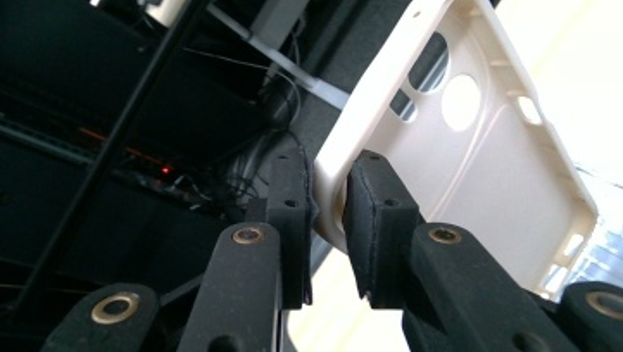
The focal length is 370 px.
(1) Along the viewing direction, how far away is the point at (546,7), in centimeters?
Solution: That's 32.4 centimeters.
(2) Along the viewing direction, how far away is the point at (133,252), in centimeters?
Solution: That's 118.7 centimeters.
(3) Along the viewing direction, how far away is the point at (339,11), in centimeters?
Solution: That's 173.0 centimeters.
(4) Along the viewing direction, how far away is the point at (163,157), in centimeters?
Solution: That's 166.8 centimeters.
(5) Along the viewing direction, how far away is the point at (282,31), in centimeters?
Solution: That's 146.4 centimeters.
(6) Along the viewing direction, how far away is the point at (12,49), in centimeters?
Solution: That's 121.3 centimeters.
